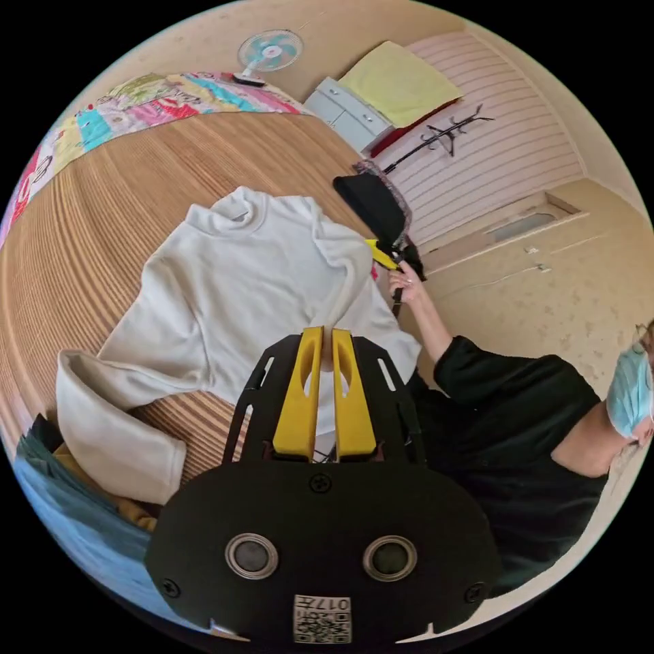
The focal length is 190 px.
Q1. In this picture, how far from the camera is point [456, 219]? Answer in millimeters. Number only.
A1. 1893

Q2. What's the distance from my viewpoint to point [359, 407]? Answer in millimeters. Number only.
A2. 75

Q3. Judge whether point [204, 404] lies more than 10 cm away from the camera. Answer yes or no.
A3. yes

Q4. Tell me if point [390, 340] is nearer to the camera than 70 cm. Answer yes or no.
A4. yes

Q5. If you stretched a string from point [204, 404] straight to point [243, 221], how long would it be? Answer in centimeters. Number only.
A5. 36.4

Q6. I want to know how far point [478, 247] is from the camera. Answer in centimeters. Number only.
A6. 145.7

